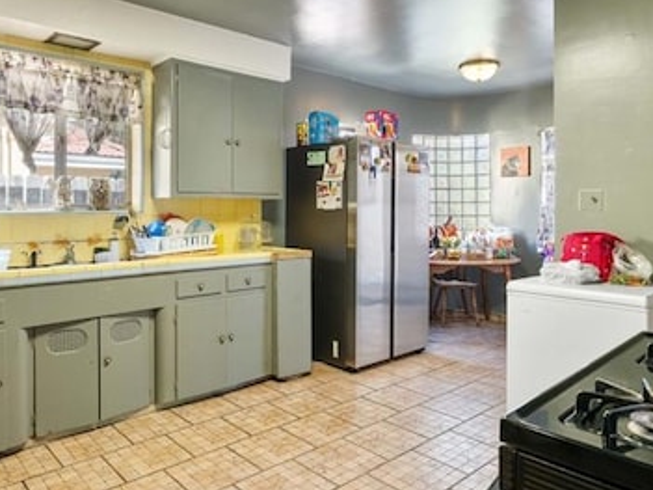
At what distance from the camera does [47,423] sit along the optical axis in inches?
110

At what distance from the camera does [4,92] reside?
9.71 feet

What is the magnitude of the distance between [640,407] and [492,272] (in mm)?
5183

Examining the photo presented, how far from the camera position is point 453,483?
2.45 m

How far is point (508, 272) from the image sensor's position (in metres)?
5.41

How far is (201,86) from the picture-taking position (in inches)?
138

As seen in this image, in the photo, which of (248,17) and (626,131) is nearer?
(626,131)

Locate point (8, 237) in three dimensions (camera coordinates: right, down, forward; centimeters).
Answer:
(-188, -5, 302)

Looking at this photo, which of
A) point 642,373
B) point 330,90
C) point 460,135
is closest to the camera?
point 642,373

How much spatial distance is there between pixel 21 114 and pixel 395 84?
3.58 metres

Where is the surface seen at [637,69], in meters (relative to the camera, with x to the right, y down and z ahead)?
(1.64, -0.93, 2.62)

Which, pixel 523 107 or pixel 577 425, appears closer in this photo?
pixel 577 425

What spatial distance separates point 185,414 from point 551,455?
275 centimetres

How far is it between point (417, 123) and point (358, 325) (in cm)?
297

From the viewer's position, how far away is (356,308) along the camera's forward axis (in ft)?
13.0

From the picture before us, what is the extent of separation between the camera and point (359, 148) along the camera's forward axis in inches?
152

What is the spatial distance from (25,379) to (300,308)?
179 cm

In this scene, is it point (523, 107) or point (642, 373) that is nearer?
point (642, 373)

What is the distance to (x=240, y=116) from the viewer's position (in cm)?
372

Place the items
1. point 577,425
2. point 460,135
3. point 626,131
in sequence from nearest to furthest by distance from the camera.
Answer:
point 577,425
point 626,131
point 460,135

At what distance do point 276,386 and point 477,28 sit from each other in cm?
293

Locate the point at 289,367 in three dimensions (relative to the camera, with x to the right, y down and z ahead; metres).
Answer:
(-0.27, 0.88, 3.79)

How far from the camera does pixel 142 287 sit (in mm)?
3070
